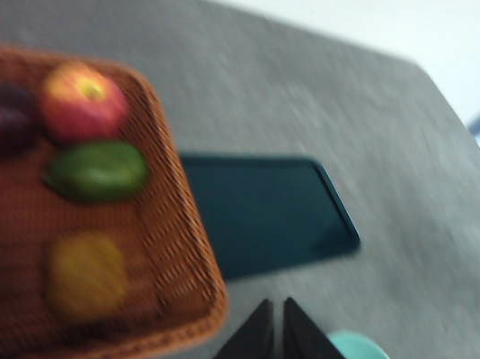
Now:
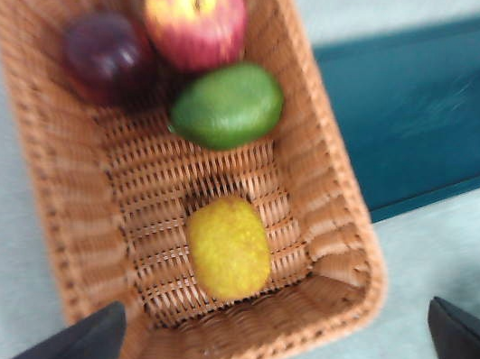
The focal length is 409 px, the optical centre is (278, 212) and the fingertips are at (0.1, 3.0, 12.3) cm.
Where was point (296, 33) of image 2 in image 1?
[162, 126]
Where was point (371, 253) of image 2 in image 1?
[217, 280]
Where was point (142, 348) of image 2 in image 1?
out of view
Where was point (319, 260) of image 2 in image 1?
[169, 303]
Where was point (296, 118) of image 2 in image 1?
[157, 185]
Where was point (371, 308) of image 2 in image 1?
[215, 324]
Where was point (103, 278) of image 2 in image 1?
out of view
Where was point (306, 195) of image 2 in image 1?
[161, 246]
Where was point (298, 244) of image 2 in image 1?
[151, 292]
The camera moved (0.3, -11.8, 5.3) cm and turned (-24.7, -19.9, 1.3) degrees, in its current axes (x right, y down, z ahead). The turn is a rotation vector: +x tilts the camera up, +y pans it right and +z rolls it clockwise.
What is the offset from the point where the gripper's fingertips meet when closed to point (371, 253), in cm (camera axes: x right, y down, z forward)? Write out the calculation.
Match in image 1: (217, 280)
Lens distortion: small
Corrected for the turn = (217, 280) rotated by (24.7, 19.9, -1.3) degrees = (363, 98)
Parallax in y = 98 - 253 = -155 px
Pixels from centre = 98 - 212 = -114 px
Depth = (focal length · move down - pixels from centre · move ahead) / parallax = (409 · (-11.8) - (-114) · 5.3) / (-155) = (-4826.2 - (-604.2)) / (-155) = -4222 / (-155) = 27.2 cm
Right of the camera = (x - centre x) · depth / focal length = (371 - 278) · 27.2 / 409 = 6.2 cm
Down from the camera = (y - centre y) · depth / focal length = (253 - 212) · 27.2 / 409 = 2.7 cm
Offset = (right, down, depth) - fingertips = (6.2, 2.7, 27.2) - (0.1, 3.0, 12.3) = (6.1, -0.3, 14.9) cm
Between the fingers? no
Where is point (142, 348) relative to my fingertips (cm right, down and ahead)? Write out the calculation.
Match in image 1: out of view, so can't triangulate
Estimated depth ≈ 27.0 cm
Right of the camera = (x - centre x) · depth / focal length = (142 - 278) · 27.0 / 409 = -9.0 cm
Down from the camera = (y - centre y) · depth / focal length = (348 - 212) · 27.0 / 409 = 9.0 cm
Offset = (right, down, depth) - fingertips = (-9.0, 9.0, 27.0) - (0.1, 3.0, 12.3) = (-9.1, 6.0, 14.7) cm
Between the fingers? no
